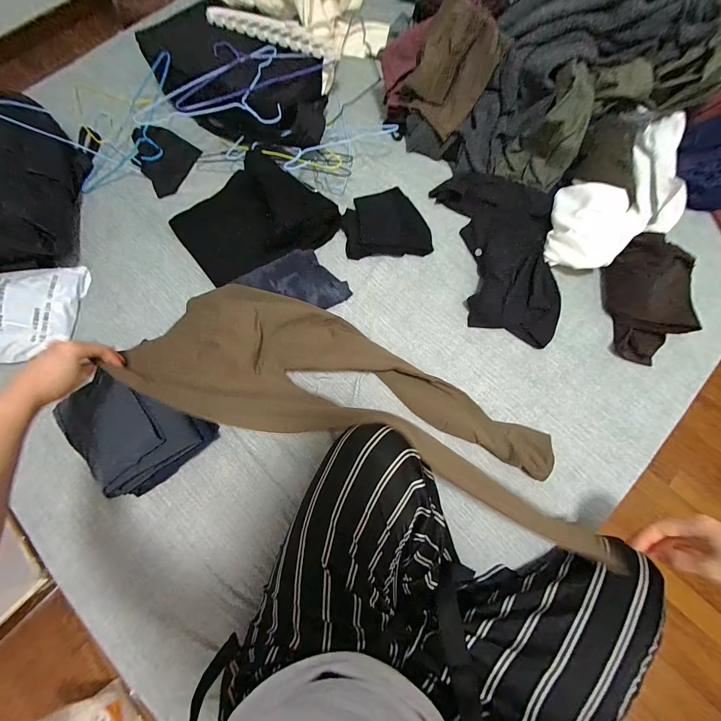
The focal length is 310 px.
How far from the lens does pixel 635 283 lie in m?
0.580

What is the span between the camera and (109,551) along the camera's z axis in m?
0.517

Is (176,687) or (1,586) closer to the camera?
(176,687)

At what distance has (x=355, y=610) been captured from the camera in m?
0.392

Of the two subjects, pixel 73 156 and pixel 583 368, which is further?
pixel 73 156

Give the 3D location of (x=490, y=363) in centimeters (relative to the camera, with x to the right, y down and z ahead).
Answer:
(25.3, 0.5, 59.6)

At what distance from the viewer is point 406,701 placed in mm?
324

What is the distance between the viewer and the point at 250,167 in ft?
2.094

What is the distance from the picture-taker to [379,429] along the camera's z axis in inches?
16.53

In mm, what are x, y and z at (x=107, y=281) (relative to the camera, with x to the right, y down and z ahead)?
(-566, -178, 683)

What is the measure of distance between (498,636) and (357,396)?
398 millimetres

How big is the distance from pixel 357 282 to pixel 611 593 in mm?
628

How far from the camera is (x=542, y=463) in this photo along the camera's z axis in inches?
20.17

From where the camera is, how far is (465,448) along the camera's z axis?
0.551 m

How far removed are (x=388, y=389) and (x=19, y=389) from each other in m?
0.501

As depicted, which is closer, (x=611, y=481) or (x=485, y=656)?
(x=485, y=656)

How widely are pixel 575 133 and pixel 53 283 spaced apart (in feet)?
3.647

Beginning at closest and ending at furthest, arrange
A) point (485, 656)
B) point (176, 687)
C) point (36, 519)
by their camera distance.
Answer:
point (485, 656)
point (176, 687)
point (36, 519)

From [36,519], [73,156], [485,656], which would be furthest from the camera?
[73,156]

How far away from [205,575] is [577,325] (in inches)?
32.51

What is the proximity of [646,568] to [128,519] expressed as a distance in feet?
2.610

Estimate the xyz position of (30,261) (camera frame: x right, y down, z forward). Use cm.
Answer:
(-68.1, -20.5, 63.1)

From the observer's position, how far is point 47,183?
0.691 metres
